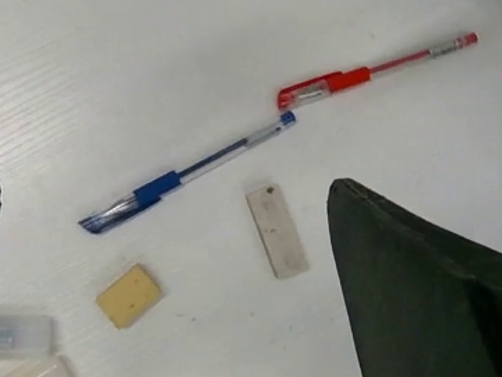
A tight bounding box around the blue pen @ <147, 196> must grow to also include the red pen @ <301, 94>. Which side edge has to be pushed outward, the right or left one? Return JSON. -> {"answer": "right"}
If you tore the picture into two strips with a vertical tear separating the red pen @ <301, 94> from the blue pen @ <147, 196>, which strip would the red pen @ <301, 94> be on, the right or left strip? Return JSON. -> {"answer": "right"}
If the photo were rotated 90 degrees clockwise, which would be further left: the red pen @ <301, 94> or the blue pen @ <147, 196>? Return JSON. -> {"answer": "the blue pen"}
When a scanner sweeps this picture from top to bottom, does it reach the red pen @ <301, 94> later than the blue pen @ <147, 196>? Return JSON. -> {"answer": "no"}
